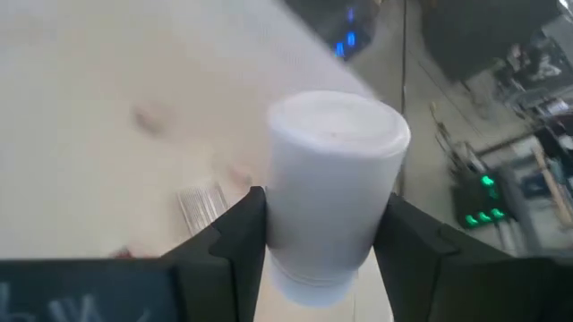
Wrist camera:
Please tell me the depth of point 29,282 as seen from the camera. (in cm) Looks like 3.4 centimetres.
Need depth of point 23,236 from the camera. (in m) Roughly 0.253 metres from the viewpoint.
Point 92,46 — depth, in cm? About 37.6 centimetres.
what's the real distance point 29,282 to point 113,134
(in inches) 14.1 inches or so.
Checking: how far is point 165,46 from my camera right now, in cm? About 45.1 centimetres.
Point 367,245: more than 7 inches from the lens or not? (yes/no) No
